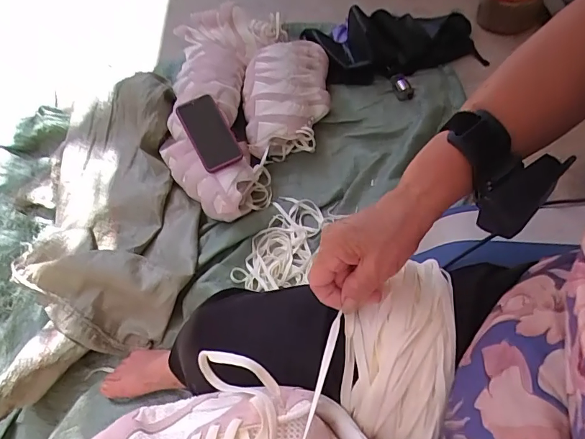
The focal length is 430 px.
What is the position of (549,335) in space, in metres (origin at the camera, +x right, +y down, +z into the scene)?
(0.168, 0.076, 0.283)

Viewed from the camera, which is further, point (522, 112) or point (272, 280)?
point (272, 280)

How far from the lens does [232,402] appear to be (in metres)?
0.356

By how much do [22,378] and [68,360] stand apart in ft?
0.232

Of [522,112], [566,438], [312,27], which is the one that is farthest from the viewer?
[312,27]

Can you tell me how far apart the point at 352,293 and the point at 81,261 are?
1.874ft

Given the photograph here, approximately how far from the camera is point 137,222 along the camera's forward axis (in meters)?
0.902

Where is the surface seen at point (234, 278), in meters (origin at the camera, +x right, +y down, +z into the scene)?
(-0.110, 0.112, 0.817)

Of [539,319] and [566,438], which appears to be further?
[539,319]

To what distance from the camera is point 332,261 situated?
0.338 m

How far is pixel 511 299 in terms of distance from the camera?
1.079 ft

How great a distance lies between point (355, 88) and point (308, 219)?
1.380 ft

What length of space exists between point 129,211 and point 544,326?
806 millimetres

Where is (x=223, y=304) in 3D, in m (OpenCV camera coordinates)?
(-0.070, 0.086, 0.434)

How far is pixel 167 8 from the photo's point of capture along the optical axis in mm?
1444

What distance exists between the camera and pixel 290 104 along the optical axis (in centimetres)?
96.2

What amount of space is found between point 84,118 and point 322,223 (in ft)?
2.008

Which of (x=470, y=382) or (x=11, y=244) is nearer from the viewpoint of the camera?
(x=470, y=382)

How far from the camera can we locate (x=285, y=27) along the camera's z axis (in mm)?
1160

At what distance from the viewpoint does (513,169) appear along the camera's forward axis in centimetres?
32.0

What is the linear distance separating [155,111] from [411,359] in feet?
2.636

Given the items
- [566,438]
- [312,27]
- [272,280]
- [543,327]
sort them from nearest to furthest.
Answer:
1. [566,438]
2. [543,327]
3. [272,280]
4. [312,27]

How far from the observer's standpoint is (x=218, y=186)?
2.753ft
